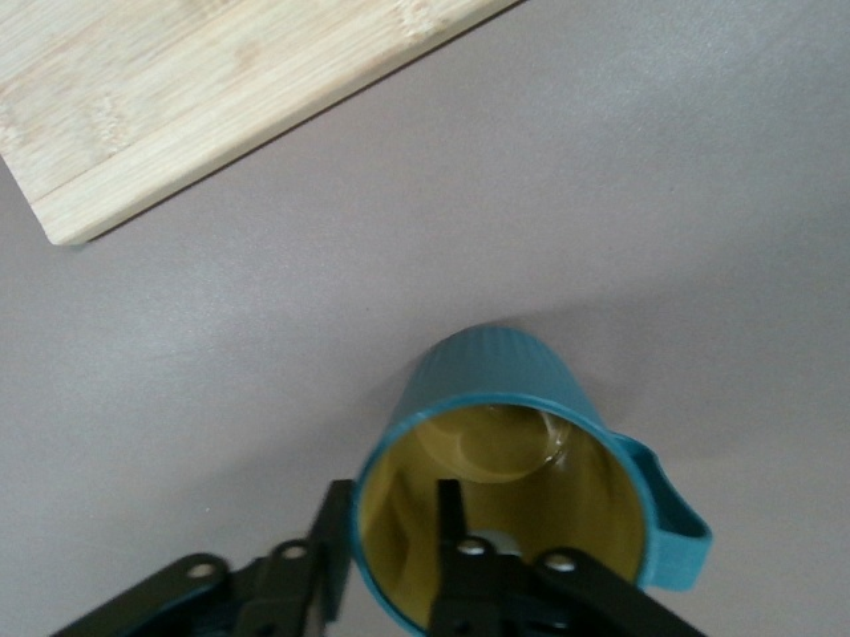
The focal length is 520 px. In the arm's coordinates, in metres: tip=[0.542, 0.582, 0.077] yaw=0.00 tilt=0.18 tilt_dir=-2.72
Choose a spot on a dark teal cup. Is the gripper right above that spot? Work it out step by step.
Dark teal cup: at (494, 368)
Going straight down, the gripper lands at: (394, 507)
Gap right in the picture ≈ 0.030 m
Gap up in the picture ≈ 0.045 m
Picture right, in the arm's axes = (cos(yaw), sin(yaw)) = (cos(0.00), sin(0.00)) = (1.000, 0.000)
Picture up, in the arm's axes = (-sin(yaw), cos(yaw)) = (0.000, 1.000)
Move = gap right · picture right + gap up · picture up = 0.030 · (1.000, 0.000) + 0.045 · (0.000, 1.000) = (0.030, 0.045) m
Target = tip + move = (0.542, 0.582) + (0.030, 0.045) = (0.572, 0.627) m
Distance to move = √(0.030² + 0.045²) = 0.054 m
Lined up (within 0.02 m)? 0.054 ≥ 0.02, so no
